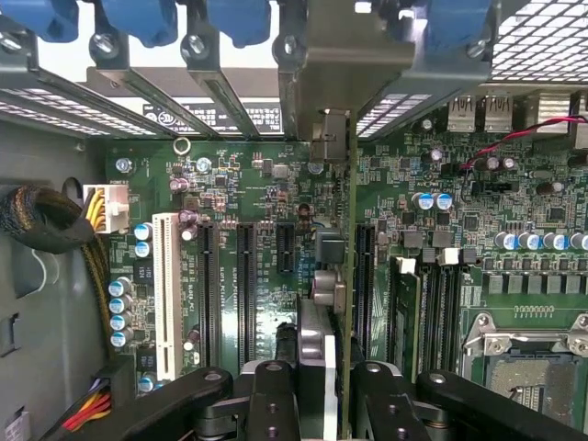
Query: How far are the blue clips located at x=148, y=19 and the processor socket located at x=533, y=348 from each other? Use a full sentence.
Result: The blue clips located at x=148, y=19 and the processor socket located at x=533, y=348 sit about 9.1 inches from each other.
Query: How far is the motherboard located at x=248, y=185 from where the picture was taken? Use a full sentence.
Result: The camera is separated from the motherboard located at x=248, y=185 by 7.4 inches.
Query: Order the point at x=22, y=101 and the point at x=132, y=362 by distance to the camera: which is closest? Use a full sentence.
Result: In this photo, of the point at x=22, y=101 and the point at x=132, y=362, the one closer to the camera is the point at x=22, y=101.
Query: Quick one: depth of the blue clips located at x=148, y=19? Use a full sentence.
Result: The z-distance from the camera to the blue clips located at x=148, y=19 is 2.7 inches.
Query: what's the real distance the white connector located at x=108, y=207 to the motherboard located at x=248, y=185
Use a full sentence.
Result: As the crow flies, the white connector located at x=108, y=207 to the motherboard located at x=248, y=185 is 2.7 inches.
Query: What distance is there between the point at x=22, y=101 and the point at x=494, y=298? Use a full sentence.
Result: The estimated distance from the point at x=494, y=298 to the point at x=22, y=101 is 8.7 inches.
